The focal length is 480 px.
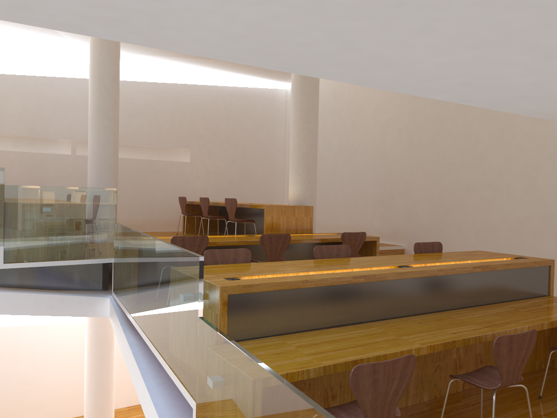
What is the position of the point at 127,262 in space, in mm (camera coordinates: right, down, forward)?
(-1415, 502, 4523)

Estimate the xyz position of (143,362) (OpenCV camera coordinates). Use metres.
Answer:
(-1.07, 1.21, 3.82)

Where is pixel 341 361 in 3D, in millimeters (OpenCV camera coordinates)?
(310, 746, 2359)

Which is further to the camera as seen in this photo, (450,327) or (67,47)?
(67,47)

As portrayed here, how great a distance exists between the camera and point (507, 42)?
0.45 meters

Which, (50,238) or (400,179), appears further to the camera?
(400,179)

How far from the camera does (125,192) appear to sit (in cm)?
898

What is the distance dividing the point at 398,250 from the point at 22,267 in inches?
206

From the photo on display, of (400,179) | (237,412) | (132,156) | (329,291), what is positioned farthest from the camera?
(132,156)

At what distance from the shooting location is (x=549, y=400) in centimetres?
344

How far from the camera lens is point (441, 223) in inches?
277

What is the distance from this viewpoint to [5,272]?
4952 millimetres

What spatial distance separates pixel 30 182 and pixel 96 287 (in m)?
3.68

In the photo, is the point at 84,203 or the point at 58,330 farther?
the point at 58,330

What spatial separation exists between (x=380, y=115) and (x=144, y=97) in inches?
173

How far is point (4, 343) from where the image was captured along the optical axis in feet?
26.4

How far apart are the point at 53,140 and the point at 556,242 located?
7.95 metres

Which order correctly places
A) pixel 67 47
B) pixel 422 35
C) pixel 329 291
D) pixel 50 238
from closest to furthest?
pixel 422 35, pixel 329 291, pixel 50 238, pixel 67 47

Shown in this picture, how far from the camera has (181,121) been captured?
31.2 feet

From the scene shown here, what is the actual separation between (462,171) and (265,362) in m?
5.28

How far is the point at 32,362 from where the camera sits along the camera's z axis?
27.2 feet

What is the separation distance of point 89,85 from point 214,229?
3557mm

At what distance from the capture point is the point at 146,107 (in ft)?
30.0
